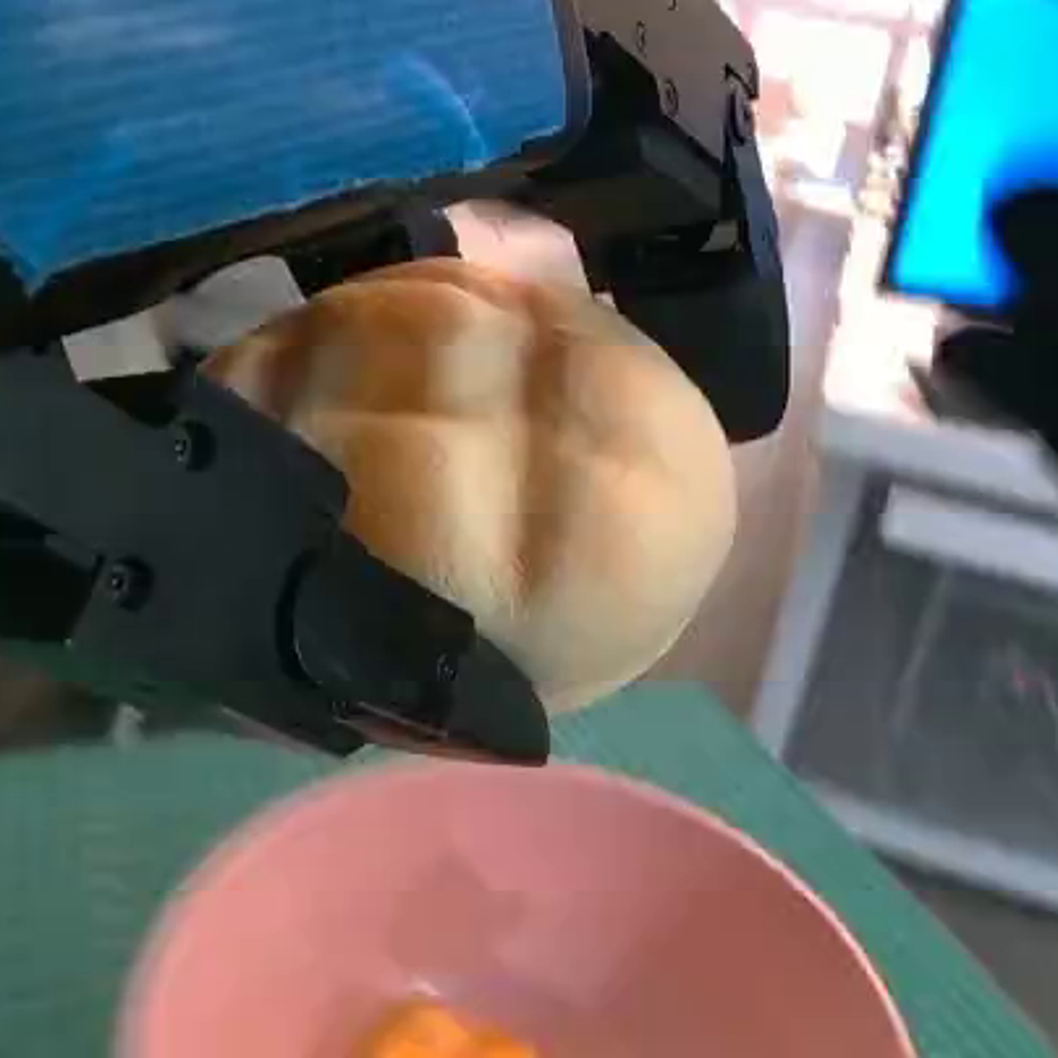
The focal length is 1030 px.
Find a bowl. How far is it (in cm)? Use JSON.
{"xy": [580, 912], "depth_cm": 33.7}
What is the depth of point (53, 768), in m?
0.432
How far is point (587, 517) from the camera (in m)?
0.131
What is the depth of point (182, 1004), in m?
0.243
